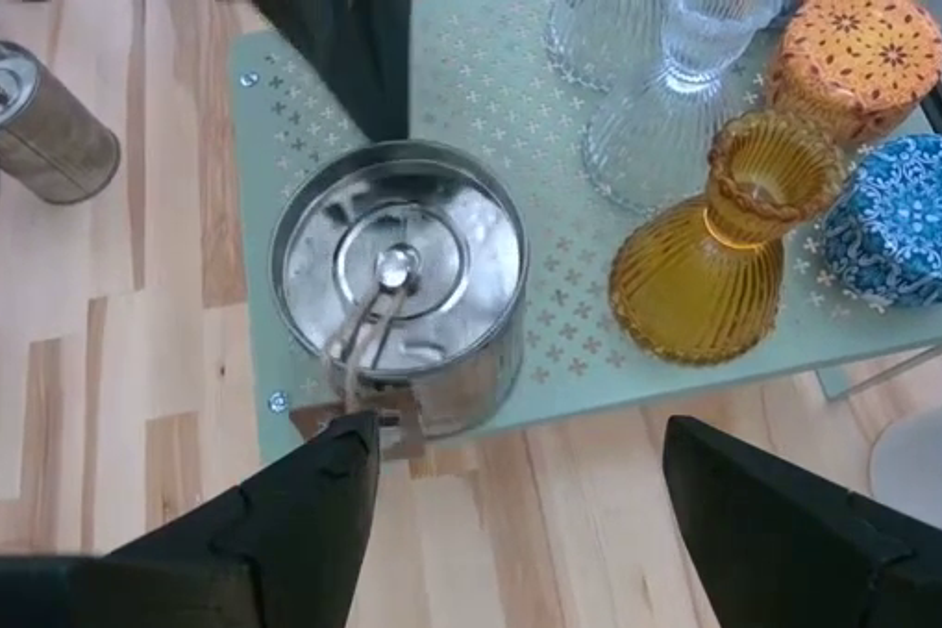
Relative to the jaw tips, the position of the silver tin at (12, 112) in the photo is higher.
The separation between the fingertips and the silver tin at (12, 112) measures 44.2 cm.
